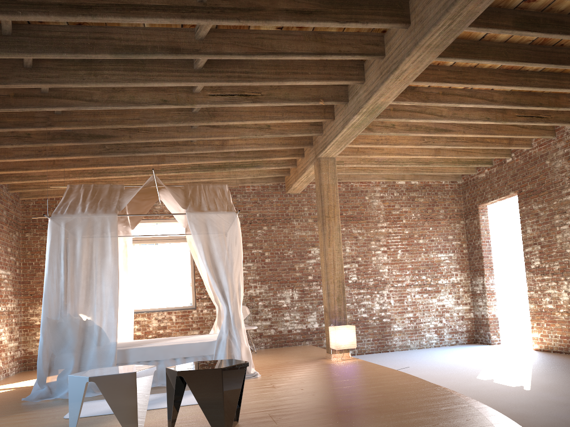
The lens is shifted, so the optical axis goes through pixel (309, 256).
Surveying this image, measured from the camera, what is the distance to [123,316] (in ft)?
24.9

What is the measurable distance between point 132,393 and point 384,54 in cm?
400

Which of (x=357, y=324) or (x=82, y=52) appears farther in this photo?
(x=357, y=324)

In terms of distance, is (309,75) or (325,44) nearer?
(325,44)

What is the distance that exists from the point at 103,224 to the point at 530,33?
202 inches

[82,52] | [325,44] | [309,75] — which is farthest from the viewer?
[309,75]

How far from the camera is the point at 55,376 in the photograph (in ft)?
18.2

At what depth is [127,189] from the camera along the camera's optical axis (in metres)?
6.80

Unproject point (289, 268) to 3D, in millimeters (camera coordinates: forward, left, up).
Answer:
(10058, 414, -265)

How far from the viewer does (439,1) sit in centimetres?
402

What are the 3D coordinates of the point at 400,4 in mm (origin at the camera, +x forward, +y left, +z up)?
(4509, -826, 2310)

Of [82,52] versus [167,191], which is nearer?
[82,52]

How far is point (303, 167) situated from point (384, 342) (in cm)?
420

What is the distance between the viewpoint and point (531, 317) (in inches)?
361

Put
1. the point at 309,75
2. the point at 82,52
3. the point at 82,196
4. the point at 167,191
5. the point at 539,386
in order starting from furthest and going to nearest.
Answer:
1. the point at 167,191
2. the point at 82,196
3. the point at 539,386
4. the point at 309,75
5. the point at 82,52

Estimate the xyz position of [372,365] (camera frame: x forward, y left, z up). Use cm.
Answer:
(649, -83, -144)

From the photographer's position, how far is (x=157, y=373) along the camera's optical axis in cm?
587

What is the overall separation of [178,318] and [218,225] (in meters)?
3.78

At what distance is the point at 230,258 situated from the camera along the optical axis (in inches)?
247

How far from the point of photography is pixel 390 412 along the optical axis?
380 cm

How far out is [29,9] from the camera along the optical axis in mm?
3705

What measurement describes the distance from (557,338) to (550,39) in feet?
17.1

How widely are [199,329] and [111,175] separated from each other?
3.28 metres
